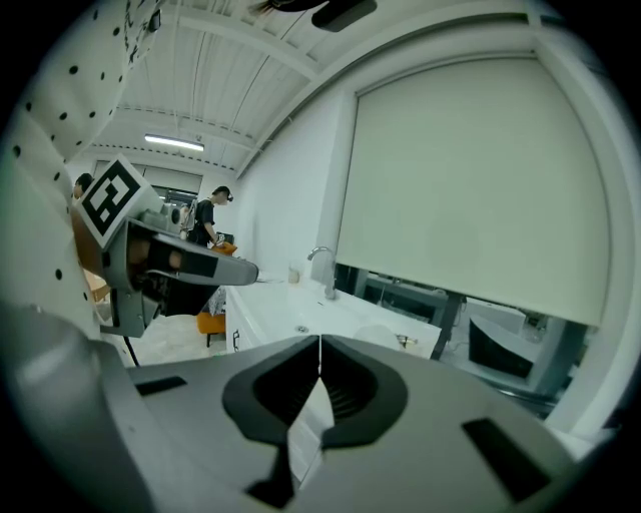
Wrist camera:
(1) How far into the scene is pixel 223,223, counting from the camera in meters? Answer in a sentence.
Solution: Seen from the camera, pixel 223,223 lies at a depth of 3.74 m.
(2) camera to pixel 199,194 distance pls
In meters, please. Answer in a sentence.
Solution: Pixel 199,194 lies at roughly 3.28 m from the camera.
(3) What's the depth to pixel 288,116 in meters? Answer in a sentence.
Solution: From where the picture was taken, pixel 288,116 is about 1.60 m away.
(4) Say the depth of pixel 342,240. In meters, please. Answer in a sentence.
Solution: By my estimate, pixel 342,240 is 1.07 m from the camera.
(5) Can you tell how far pixel 260,211 is from the camera in meters? Answer in a sentence.
Solution: Relative to the camera, pixel 260,211 sits at a depth of 1.92 m.
